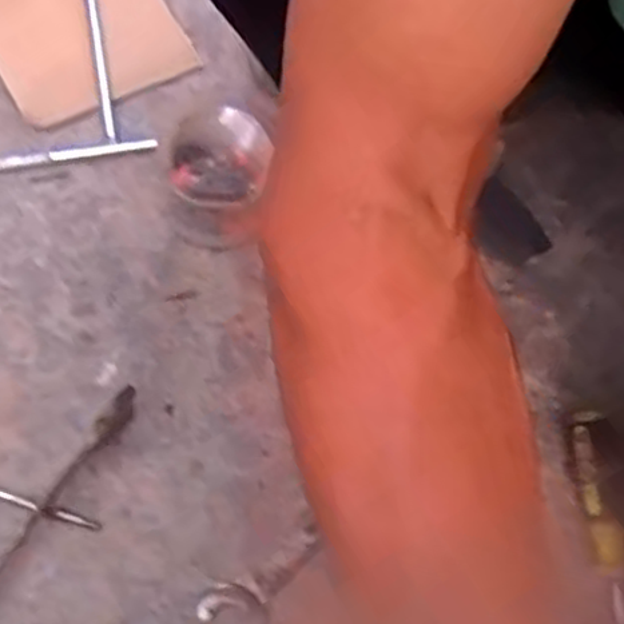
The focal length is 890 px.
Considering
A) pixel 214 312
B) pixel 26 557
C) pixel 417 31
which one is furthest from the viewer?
pixel 214 312

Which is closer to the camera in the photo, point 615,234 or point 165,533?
point 165,533

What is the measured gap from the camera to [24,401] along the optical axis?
0.574 meters

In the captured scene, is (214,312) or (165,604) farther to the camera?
(214,312)

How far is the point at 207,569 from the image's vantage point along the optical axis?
539 millimetres

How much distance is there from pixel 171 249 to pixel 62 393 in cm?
13.0

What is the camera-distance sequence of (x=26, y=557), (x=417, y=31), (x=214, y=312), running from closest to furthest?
1. (x=417, y=31)
2. (x=26, y=557)
3. (x=214, y=312)

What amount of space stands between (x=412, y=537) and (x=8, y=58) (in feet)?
1.525

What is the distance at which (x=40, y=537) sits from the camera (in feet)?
1.741

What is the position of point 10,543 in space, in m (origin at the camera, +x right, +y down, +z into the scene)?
(-0.186, 0.143, 0.529)

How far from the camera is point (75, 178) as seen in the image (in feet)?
2.116

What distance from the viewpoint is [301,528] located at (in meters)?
0.554

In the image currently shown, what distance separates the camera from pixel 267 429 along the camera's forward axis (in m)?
0.581

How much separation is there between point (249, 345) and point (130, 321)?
8.3 cm

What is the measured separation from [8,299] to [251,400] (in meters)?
0.183

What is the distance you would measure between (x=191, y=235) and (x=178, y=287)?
0.038 meters

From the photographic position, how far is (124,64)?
2.214 feet

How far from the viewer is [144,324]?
60.7 cm

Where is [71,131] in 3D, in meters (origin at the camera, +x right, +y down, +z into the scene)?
(-0.176, -0.132, 0.648)

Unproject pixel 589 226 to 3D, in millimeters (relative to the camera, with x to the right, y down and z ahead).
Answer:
(199, -60, 678)

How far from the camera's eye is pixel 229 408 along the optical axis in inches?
23.10

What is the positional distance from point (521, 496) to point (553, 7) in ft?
1.212

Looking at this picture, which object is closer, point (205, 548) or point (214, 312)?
point (205, 548)
